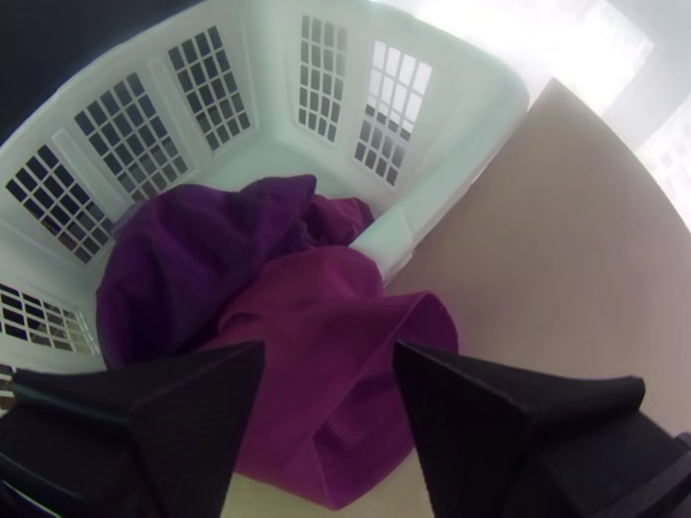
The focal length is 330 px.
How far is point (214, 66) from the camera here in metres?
0.385

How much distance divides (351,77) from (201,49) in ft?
0.687

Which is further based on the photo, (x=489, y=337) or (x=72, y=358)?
(x=72, y=358)

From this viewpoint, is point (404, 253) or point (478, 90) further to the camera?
point (478, 90)

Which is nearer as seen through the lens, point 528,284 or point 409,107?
point 528,284

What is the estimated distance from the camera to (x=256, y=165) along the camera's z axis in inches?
20.02

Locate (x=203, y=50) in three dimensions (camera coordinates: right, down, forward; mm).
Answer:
(-188, -286, 355)

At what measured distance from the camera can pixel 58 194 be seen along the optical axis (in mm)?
307

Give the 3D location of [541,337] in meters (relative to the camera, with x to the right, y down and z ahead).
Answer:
(0.128, 0.050, 0.183)

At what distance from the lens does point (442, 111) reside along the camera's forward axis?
321 millimetres

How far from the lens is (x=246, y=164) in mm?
507

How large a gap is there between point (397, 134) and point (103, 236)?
17.67 inches

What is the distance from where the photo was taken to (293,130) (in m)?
0.515

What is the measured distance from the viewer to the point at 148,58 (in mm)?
305

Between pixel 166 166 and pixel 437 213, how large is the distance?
0.428 m

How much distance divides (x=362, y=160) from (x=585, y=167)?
30.8 centimetres

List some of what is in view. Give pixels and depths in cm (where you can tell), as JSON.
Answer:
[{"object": "magenta t-shirt", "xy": [311, 317]}, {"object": "white basket", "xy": [466, 105], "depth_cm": 28.9}]

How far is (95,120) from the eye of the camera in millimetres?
300
